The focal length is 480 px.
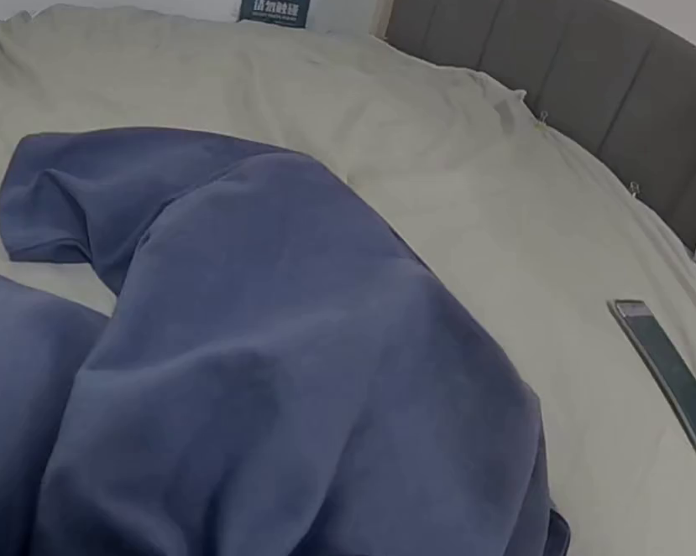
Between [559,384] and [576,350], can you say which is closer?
[559,384]

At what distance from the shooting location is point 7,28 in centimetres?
53.1

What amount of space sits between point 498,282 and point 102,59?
1.588ft

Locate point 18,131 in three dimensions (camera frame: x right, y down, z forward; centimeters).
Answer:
(-24.5, -12.7, 30.2)

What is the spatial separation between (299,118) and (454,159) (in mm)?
173

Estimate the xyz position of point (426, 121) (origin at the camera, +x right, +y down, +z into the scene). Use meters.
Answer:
(0.109, -0.198, 0.608)

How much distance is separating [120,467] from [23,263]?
0.517 feet

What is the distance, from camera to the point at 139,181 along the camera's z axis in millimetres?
254

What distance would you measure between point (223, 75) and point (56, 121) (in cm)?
24.1

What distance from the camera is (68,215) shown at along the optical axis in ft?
0.74

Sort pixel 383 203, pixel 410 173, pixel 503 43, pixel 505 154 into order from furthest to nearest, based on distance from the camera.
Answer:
pixel 503 43 > pixel 505 154 > pixel 410 173 > pixel 383 203

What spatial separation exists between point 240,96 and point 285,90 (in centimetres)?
7.3

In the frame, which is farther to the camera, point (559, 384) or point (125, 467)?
point (559, 384)

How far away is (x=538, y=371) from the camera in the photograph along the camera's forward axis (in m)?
0.31

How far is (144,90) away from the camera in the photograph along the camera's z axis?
42.5 cm

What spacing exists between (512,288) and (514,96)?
595mm

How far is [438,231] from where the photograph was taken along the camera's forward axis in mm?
389

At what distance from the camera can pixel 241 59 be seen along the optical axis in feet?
1.98

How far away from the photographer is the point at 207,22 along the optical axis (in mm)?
817

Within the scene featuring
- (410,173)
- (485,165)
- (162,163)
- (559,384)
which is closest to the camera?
(162,163)

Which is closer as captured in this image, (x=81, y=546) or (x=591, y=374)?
(x=81, y=546)

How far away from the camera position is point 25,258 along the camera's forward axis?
0.677 ft

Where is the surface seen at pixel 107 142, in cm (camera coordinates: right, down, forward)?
(-14.1, -8.8, 26.2)
